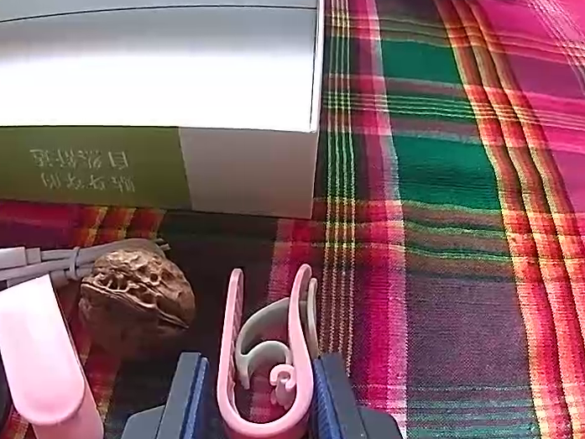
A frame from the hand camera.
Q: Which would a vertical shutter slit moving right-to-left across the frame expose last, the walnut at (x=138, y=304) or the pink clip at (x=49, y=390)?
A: the pink clip
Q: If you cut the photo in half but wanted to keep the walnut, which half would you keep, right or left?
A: left
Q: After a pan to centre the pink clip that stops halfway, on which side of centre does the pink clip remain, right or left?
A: left
